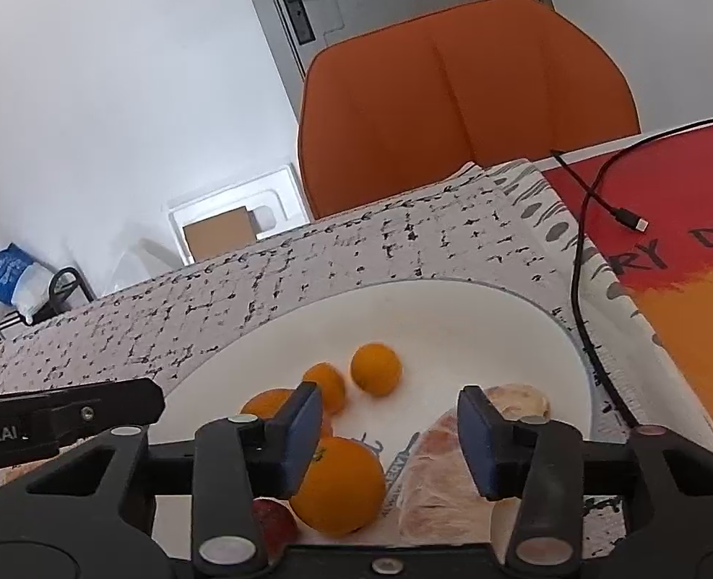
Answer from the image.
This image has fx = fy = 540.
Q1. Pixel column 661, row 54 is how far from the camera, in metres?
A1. 0.876 m.

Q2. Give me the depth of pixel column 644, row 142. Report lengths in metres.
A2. 0.406 m.

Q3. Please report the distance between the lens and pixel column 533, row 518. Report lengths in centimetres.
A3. 6.4 cm.

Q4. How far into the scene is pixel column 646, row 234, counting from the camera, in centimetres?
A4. 29.9 cm.

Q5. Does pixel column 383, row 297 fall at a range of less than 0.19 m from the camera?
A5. No.

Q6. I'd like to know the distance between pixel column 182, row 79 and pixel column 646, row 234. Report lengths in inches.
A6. 61.1 in.

